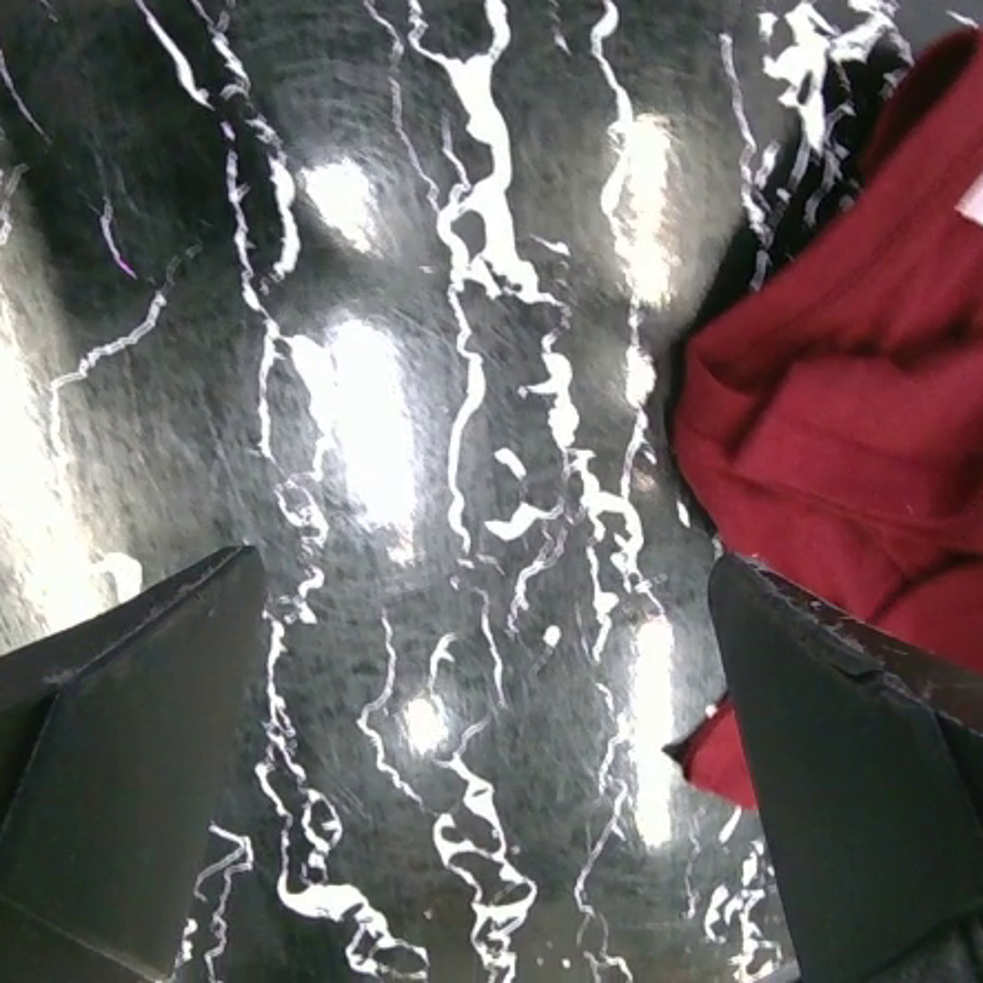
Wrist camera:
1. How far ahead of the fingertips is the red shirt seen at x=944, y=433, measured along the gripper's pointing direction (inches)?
Depth-wise, along the approach, the red shirt lies in front of the fingers by 4.2 inches.
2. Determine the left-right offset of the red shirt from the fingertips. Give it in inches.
To be in line with the red shirt, the fingertips should slide 5.8 inches to the right.
